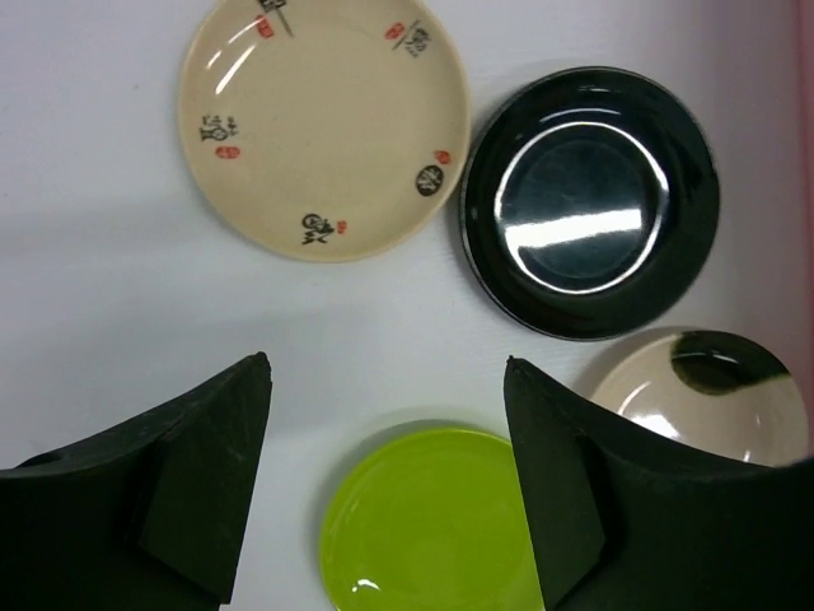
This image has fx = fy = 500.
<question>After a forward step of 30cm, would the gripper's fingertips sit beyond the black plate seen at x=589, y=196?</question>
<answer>Yep.</answer>
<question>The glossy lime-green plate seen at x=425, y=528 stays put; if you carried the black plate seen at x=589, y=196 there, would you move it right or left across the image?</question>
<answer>Left.</answer>
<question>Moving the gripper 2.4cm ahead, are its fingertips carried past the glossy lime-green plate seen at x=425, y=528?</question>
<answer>Yep.</answer>
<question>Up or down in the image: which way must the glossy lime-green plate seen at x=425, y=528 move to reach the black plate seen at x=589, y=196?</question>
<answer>Up.</answer>
